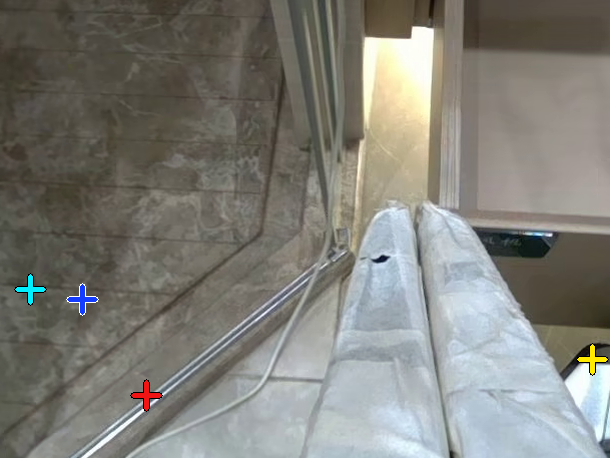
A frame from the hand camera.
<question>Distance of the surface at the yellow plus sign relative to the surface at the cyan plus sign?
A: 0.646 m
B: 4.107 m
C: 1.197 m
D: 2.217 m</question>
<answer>A</answer>
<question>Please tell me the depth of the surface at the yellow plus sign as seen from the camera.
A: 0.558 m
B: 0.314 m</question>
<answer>A</answer>
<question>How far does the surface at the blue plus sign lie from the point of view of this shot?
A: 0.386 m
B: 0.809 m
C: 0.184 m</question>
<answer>B</answer>
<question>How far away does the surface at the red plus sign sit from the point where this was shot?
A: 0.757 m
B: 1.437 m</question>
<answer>A</answer>
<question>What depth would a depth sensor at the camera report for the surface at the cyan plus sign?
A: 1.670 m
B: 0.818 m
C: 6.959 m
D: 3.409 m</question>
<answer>B</answer>
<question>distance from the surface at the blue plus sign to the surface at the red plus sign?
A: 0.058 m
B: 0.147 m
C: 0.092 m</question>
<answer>B</answer>
